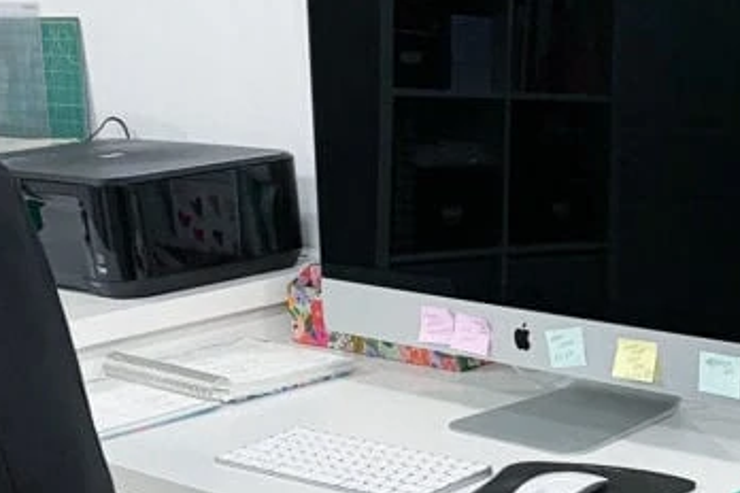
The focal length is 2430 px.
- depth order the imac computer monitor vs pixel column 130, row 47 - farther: pixel column 130, row 47
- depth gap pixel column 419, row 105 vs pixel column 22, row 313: 0.69 metres
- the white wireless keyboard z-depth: 2.13 metres
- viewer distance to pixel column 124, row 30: 2.96 metres
